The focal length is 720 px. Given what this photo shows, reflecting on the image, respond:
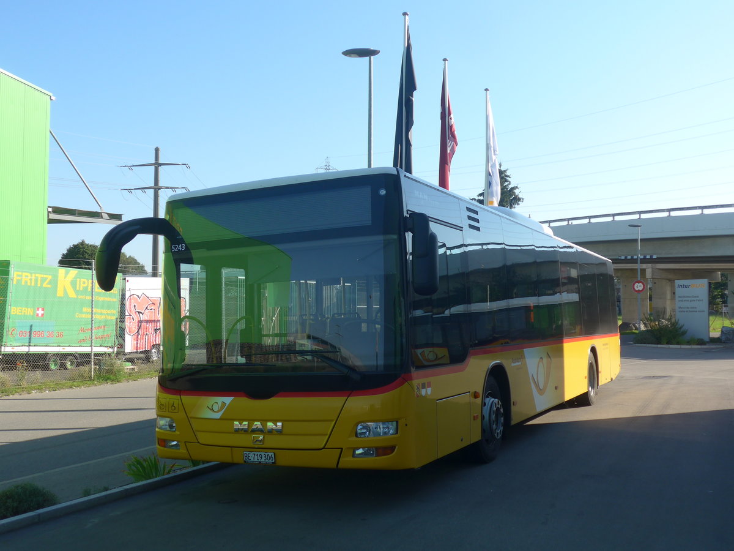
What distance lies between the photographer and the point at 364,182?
654 cm

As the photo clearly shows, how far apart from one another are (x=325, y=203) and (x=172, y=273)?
1.69 meters

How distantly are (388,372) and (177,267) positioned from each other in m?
2.37

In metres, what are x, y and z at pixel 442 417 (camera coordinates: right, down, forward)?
(0.72, 1.36, 6.91)

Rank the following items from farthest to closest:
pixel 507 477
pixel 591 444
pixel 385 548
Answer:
pixel 591 444, pixel 507 477, pixel 385 548

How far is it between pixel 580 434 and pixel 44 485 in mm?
7041

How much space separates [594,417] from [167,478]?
747cm

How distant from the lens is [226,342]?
6.64m

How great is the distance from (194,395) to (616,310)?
12801 millimetres

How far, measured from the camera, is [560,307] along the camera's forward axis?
1155cm

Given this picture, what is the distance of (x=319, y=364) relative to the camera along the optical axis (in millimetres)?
6234

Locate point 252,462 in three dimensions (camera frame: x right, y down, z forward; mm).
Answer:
(-1006, 1648, 6363)

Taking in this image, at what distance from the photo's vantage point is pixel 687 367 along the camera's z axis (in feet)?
79.7

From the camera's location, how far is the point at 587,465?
816 centimetres

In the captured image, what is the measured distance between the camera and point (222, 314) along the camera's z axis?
6.67 metres

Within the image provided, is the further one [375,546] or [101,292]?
[101,292]

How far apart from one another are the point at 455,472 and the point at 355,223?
3221mm

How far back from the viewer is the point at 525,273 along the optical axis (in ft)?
33.0

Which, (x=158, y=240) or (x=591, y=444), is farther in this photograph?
(x=158, y=240)

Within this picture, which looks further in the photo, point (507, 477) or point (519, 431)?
point (519, 431)

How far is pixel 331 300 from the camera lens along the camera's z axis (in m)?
6.27

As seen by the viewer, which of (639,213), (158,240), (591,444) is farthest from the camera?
(639,213)

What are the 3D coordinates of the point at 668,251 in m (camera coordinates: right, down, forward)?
(20.61, -1.65, 49.28)
